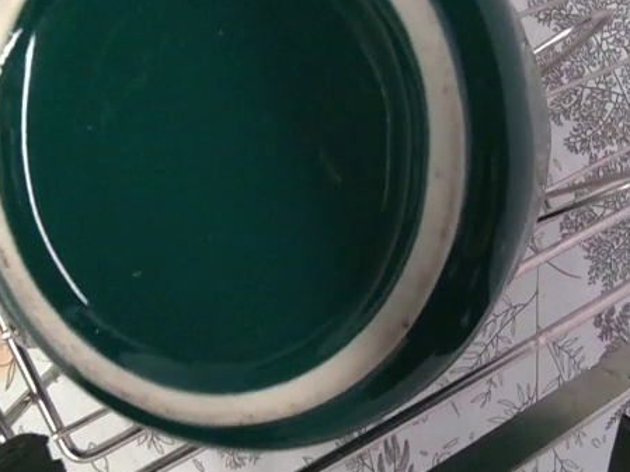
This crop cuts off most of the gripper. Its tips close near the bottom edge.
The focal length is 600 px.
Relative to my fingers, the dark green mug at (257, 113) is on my left.
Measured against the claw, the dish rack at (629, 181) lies right.
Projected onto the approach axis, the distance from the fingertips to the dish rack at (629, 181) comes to 0.18 meters.
